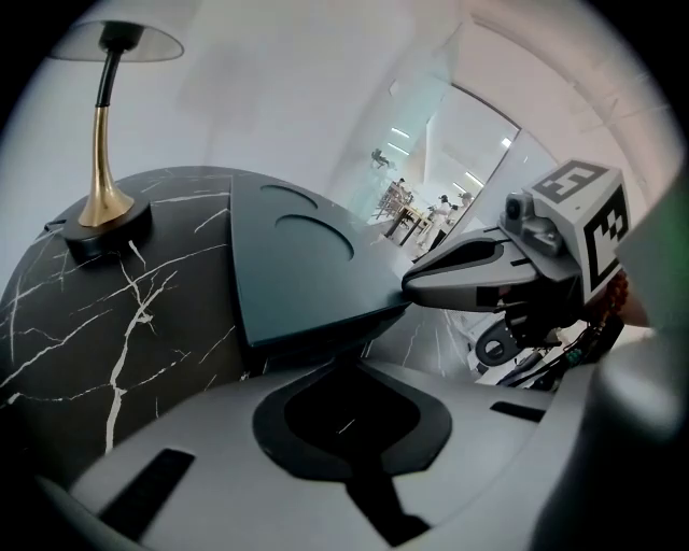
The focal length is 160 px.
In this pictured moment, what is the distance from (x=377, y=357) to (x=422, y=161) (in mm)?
3091

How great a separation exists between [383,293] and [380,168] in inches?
47.17

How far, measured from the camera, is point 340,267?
5.30 inches

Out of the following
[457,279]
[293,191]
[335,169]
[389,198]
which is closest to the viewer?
[457,279]

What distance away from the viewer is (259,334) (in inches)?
2.58

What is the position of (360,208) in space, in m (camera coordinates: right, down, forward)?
(0.140, -0.604, 1.324)

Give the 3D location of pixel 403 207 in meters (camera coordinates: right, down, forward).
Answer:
(1.149, -1.384, 2.892)

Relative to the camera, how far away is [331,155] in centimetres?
73.1

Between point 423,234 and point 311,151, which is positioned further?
point 423,234

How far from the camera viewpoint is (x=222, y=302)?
0.13 meters

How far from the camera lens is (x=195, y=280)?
0.418 feet

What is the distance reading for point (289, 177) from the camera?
621 millimetres

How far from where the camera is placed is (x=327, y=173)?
82.0 centimetres

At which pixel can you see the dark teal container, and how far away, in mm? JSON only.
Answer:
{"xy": [312, 268], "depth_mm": 116}

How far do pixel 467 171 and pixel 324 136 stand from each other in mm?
2387

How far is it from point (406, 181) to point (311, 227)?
3.10 metres

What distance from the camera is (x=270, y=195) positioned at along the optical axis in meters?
0.18

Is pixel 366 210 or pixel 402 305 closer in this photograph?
pixel 402 305
